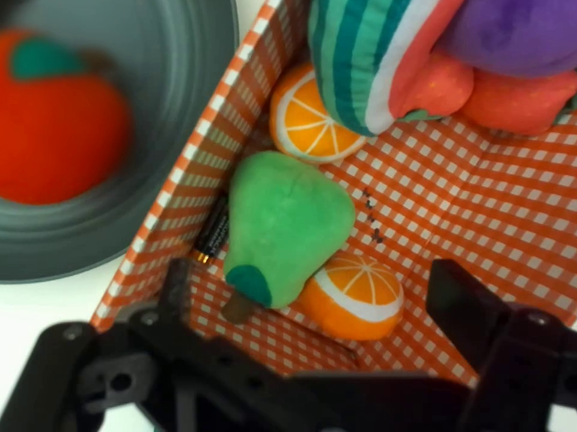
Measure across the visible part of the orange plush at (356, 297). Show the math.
Physical span ~ 4.9 cm
Edges: (327, 333), (383, 266)
Span in the image = sqrt((383 - 327)**2 + (333 - 266)**2) = 87 px
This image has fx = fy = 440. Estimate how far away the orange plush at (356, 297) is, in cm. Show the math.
Depth = focal length * physical span / span in the image = 440 * 4.9 / 87 = 24.8 cm
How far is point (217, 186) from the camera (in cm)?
24.3
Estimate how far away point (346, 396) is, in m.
0.090
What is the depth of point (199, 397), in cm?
9.4
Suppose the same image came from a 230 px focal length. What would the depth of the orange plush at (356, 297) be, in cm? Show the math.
Depth = focal length * physical span / span in the image = 230 * 4.9 / 87 = 13.0 cm
